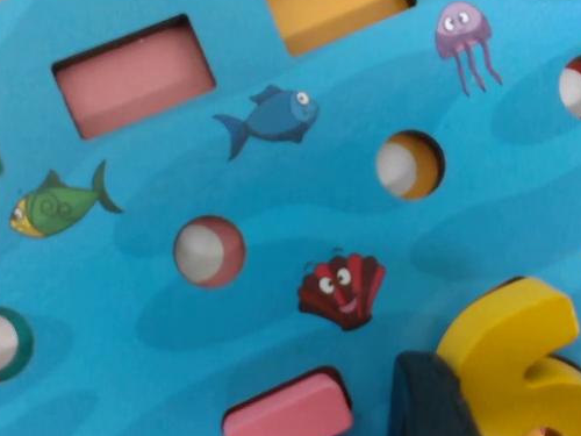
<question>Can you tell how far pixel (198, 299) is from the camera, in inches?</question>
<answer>5.0 inches</answer>
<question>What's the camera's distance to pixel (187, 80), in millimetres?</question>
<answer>132 millimetres</answer>
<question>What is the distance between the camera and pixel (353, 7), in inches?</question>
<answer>5.4 inches</answer>
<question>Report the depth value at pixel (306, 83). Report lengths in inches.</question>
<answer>5.2 inches</answer>
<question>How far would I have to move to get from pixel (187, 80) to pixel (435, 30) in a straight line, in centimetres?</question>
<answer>4.8 centimetres</answer>
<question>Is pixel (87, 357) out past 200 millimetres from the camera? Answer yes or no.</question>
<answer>no</answer>
